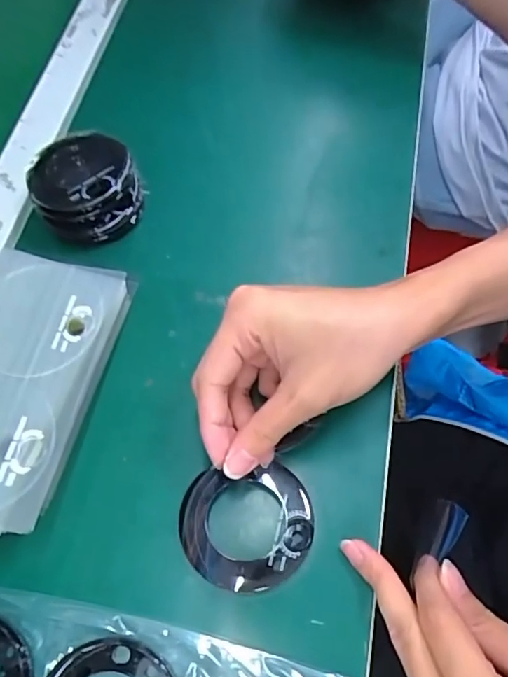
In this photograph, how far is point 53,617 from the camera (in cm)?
27.0

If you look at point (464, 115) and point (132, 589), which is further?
point (464, 115)

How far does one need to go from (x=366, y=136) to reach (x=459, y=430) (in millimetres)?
271

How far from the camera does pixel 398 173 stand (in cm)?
43.5

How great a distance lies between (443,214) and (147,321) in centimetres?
46.9

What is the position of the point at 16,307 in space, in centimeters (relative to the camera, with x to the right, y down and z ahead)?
(-15.6, -1.9, 34.1)

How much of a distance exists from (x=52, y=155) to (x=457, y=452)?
1.362 feet

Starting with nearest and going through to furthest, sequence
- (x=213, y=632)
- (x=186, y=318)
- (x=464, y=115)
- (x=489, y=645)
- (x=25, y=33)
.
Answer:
(x=489, y=645) < (x=213, y=632) < (x=186, y=318) < (x=464, y=115) < (x=25, y=33)

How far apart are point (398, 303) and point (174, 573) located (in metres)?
0.197

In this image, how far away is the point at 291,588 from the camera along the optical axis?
11.04 inches

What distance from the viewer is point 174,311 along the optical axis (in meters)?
0.379

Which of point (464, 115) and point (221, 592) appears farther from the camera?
point (464, 115)

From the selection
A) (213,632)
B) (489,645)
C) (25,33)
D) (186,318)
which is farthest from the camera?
(25,33)

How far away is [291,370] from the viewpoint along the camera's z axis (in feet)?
0.914

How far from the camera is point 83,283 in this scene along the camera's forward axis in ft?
1.156

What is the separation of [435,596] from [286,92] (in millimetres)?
461

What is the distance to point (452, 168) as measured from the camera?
629 millimetres

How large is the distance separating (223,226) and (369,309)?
6.56 inches

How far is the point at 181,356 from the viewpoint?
35.8 cm

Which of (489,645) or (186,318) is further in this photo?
(186,318)

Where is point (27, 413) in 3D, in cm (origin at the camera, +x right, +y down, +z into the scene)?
(-13.6, 4.5, 30.5)

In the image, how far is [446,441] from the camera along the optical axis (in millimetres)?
471

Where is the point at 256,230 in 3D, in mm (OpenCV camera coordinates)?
(1, -81, 405)
